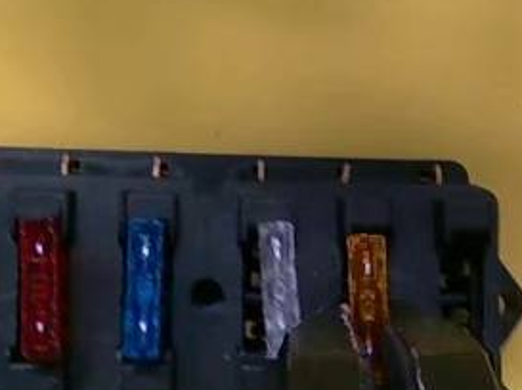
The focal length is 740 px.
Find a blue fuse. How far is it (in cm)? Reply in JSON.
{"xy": [148, 234], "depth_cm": 10.8}
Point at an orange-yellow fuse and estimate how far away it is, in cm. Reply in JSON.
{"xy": [368, 249], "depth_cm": 10.5}
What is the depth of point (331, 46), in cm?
14.2
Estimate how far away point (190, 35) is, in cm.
13.9
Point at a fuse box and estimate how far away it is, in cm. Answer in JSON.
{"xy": [71, 303], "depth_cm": 10.9}
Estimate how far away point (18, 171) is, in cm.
12.0
